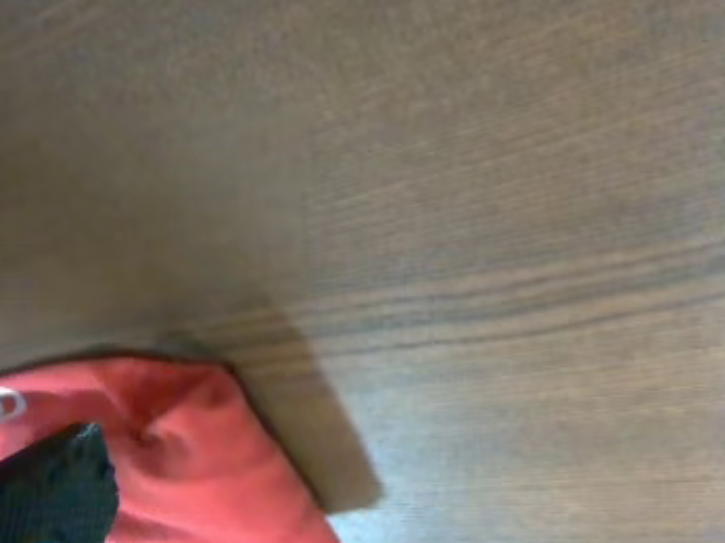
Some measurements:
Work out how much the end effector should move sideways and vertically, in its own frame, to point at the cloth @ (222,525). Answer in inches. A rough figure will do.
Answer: 4 inches to the left and 7 inches down
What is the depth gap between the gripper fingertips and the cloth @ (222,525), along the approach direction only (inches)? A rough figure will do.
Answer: 5 inches
